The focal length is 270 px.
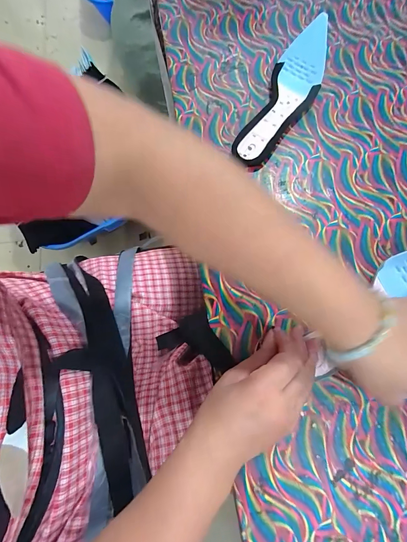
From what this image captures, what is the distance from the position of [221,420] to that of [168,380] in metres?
0.145

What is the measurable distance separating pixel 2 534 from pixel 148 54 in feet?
4.537

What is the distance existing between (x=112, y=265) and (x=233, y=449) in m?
0.328

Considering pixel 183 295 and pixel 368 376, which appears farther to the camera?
pixel 183 295

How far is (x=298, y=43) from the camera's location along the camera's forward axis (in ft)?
1.276

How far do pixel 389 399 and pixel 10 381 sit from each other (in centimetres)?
30.4

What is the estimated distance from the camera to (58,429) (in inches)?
11.02

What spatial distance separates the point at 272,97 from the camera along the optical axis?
0.396m

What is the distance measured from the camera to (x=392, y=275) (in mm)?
310

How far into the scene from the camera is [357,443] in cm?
27.4

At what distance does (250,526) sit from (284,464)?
0.201 feet

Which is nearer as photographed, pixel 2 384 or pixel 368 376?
pixel 2 384

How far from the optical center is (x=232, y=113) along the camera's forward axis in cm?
39.4

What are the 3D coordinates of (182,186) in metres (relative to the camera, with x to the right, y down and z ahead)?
(-0.015, -0.058, 0.190)

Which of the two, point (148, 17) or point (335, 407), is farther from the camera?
point (148, 17)

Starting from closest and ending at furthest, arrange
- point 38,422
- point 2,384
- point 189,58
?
point 2,384
point 38,422
point 189,58

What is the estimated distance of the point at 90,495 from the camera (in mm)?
295

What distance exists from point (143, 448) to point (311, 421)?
0.654ft

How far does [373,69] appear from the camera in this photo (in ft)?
1.375

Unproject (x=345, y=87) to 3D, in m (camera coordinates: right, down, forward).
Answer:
(0.212, -0.274, 0.407)

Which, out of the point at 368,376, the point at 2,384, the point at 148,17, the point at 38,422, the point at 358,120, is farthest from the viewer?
the point at 148,17

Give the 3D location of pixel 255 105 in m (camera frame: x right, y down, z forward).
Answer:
(0.077, -0.243, 0.400)

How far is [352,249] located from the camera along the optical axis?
337 millimetres
